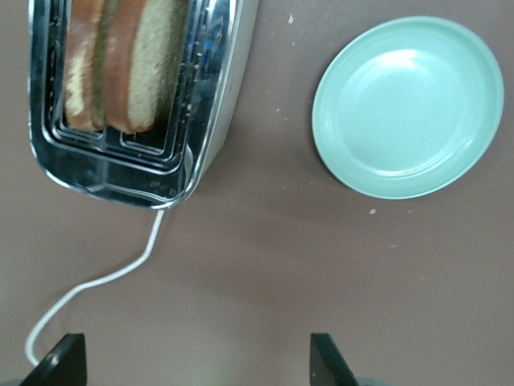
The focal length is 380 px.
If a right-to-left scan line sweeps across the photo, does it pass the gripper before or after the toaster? before
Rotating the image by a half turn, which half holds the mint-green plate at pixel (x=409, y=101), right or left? left
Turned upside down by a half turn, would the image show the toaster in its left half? no
